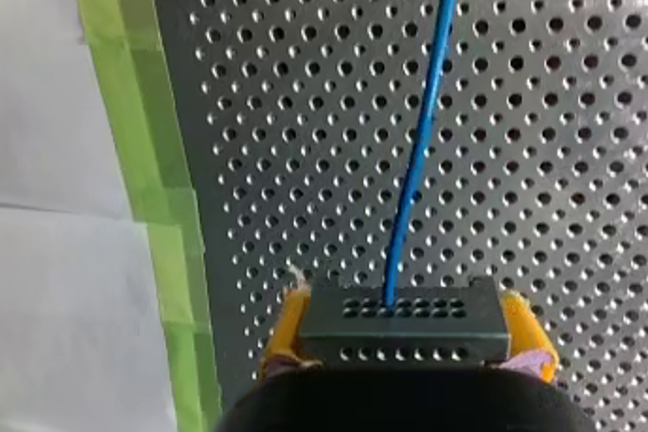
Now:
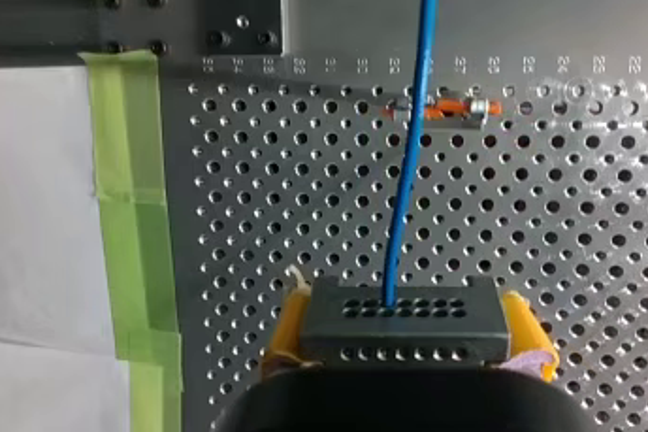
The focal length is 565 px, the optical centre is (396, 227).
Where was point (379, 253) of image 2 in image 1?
[402, 91]
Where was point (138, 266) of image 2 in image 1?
[142, 121]
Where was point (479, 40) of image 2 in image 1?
out of view
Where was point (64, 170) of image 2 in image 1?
[49, 16]
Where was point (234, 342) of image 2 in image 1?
[253, 199]
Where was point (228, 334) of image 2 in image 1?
[246, 191]
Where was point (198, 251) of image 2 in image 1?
[204, 101]
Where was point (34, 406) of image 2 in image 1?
[58, 275]
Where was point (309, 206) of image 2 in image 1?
[321, 40]
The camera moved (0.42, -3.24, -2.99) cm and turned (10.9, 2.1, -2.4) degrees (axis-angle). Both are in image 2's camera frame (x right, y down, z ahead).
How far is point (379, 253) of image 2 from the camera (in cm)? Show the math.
In image 1: (402, 91)
Lens distortion: small
Corrected for the turn = (402, 91) rotated by (-10.9, -2.1, 2.4) degrees = (385, 201)
Parallax in y = 201 − 253 = -52 px
Pixels from centre = 201 − 227 = -26 px
Depth = (focal length × move down − pixels from centre × move ahead) / parallax = (565 × (-3.24) − (-26) × (-2.99)) / (-52) = (-1830.6 − 77.74) / (-52) = -1908.34 / (-52) = 36.7 cm
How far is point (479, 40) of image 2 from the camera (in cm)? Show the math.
In image 1: out of view, so can't triangulate
Depth ≈ 33.7 cm
